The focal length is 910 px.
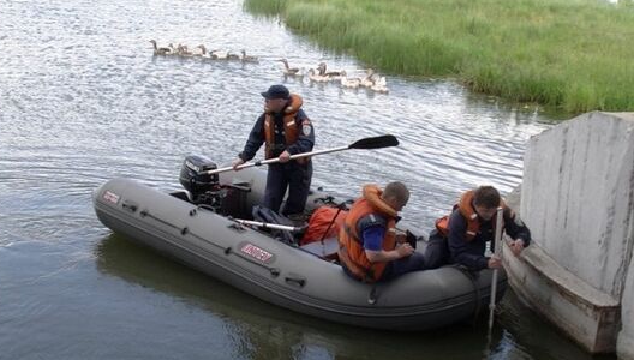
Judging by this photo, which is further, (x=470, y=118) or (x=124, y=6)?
(x=124, y=6)

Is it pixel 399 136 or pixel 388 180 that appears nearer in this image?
pixel 388 180

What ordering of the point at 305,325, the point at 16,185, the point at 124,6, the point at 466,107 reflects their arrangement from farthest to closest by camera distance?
the point at 124,6 → the point at 466,107 → the point at 16,185 → the point at 305,325

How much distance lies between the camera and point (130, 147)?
37.2 ft

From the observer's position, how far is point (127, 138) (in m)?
11.7

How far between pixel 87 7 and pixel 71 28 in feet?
11.0

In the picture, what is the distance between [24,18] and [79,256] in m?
13.8

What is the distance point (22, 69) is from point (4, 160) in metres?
5.26

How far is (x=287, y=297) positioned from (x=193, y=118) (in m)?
6.36

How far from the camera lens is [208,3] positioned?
26.5 m

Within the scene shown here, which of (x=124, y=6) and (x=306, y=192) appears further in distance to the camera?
(x=124, y=6)

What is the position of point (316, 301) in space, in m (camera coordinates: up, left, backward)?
(-0.92, 0.00, -6.83)

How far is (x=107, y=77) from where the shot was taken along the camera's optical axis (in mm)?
15052

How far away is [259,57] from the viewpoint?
18104 millimetres

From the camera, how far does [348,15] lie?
20.9m

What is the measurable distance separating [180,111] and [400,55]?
18.8 feet

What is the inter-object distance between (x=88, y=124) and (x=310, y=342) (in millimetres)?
6521

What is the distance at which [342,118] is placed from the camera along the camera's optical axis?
13644mm

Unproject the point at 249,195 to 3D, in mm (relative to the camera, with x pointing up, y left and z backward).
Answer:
(-142, 641, -8599)

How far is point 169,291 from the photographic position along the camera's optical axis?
7609 mm

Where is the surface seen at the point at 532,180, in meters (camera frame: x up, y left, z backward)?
(0.00, -1.76, -7.37)

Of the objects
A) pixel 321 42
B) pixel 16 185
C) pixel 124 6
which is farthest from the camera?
pixel 124 6

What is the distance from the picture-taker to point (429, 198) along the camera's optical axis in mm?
10064
